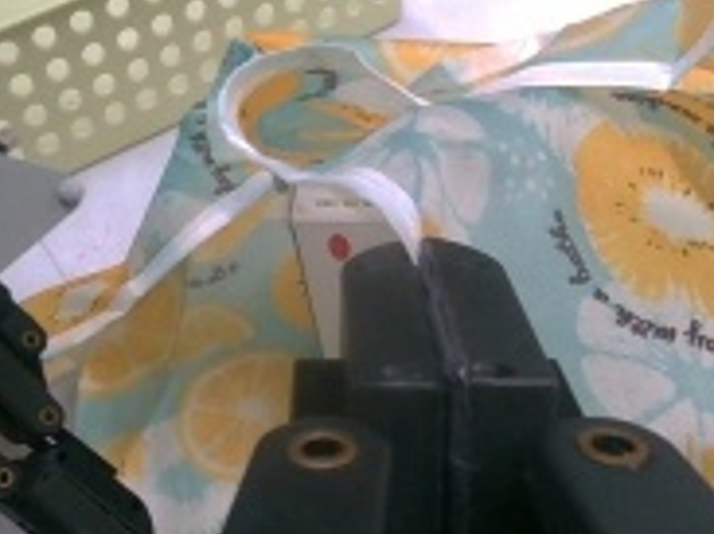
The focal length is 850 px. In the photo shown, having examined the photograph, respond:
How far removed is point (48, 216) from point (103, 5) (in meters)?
0.154

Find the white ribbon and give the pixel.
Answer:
(388,192)

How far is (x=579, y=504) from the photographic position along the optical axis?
0.065 m

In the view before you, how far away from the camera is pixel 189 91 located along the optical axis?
14.56 inches

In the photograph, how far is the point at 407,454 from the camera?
8.1cm

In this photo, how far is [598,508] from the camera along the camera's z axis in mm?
64

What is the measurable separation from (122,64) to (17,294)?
10.1 centimetres

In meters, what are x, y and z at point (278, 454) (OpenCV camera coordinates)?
(-0.007, 0.016, 0.071)

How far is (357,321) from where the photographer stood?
0.093 m

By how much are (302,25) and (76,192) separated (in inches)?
8.46

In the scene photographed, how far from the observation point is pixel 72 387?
0.262 metres

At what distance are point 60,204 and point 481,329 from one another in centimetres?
13.3

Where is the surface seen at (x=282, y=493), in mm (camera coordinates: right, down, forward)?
(-6, 18, 66)

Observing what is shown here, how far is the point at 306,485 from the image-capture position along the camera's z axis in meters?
0.067

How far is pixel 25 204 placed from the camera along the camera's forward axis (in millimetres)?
187
